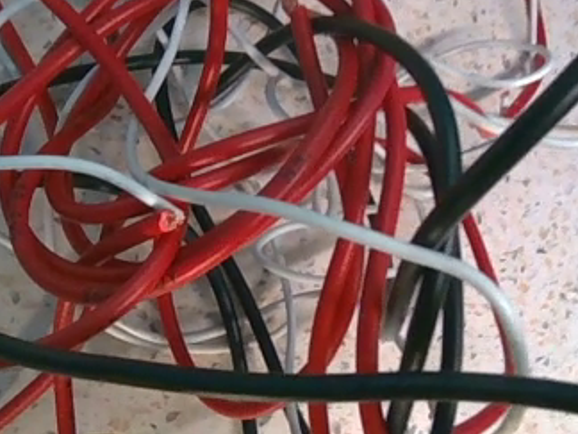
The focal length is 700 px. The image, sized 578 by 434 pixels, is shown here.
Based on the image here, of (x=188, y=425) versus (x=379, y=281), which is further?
(x=188, y=425)

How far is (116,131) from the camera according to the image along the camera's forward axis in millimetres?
156

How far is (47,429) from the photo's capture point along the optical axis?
0.456 feet

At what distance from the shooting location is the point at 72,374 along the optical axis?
0.279 ft

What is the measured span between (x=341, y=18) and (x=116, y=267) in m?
0.053

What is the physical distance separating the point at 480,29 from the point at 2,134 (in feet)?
0.451

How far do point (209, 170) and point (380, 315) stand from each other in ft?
0.108

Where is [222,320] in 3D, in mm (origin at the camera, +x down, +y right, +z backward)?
(23, -15, -156)

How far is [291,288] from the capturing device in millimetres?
164

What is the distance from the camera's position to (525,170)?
197 mm

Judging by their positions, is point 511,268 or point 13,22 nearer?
point 13,22

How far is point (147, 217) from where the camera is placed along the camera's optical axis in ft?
0.329

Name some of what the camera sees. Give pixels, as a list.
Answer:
- cables (241,152)

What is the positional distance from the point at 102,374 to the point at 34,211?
7.3 centimetres

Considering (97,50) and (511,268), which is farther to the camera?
(511,268)

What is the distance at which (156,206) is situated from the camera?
9.8cm

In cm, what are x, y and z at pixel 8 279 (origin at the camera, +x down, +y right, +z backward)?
(1.3, -5.6, -14.2)

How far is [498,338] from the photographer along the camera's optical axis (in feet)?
0.595
